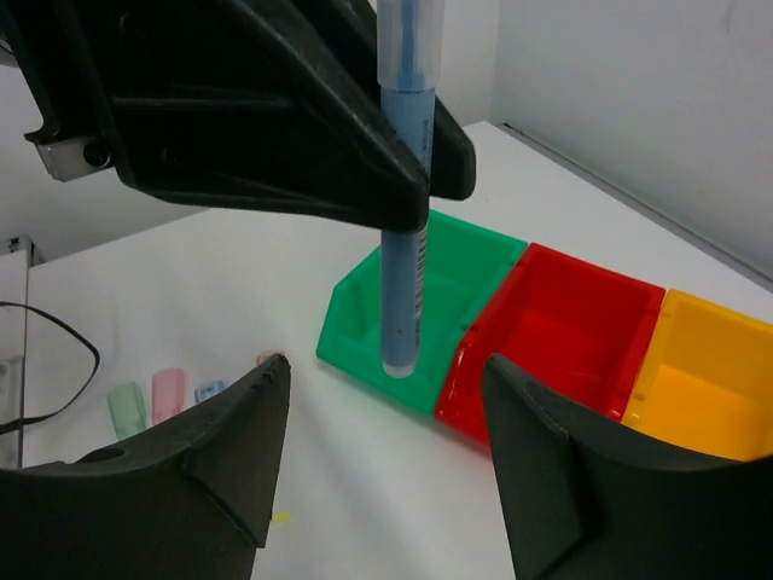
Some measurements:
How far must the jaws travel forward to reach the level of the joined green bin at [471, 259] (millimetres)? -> 260 mm in the pointing direction.
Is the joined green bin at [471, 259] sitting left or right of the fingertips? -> That's right.
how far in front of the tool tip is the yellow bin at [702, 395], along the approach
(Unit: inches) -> Approximately 4.5 in.
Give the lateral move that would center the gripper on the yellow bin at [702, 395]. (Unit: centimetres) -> 26.4 cm right, approximately.
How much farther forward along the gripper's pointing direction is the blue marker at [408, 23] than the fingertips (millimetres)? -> Roughly 10 mm ahead of the tips.
